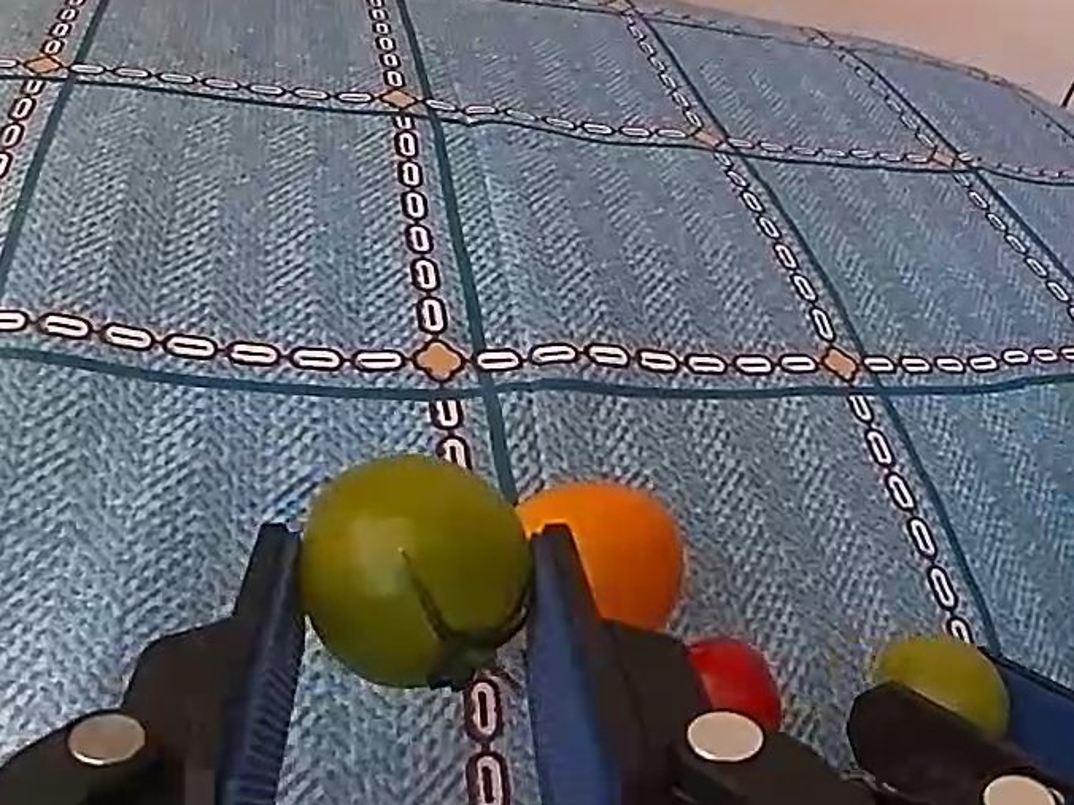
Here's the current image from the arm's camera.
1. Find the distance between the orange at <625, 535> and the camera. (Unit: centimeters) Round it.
19 centimetres
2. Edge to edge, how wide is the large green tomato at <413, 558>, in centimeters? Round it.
3 centimetres
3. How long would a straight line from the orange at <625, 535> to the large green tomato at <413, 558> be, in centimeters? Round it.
9 centimetres
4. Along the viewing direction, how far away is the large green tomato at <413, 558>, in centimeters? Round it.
11 centimetres
